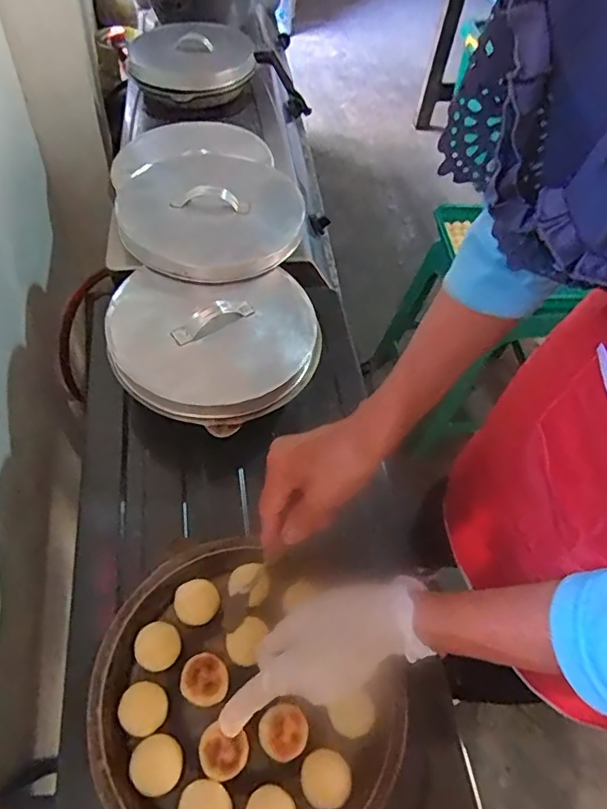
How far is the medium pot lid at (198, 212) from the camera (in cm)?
75.2
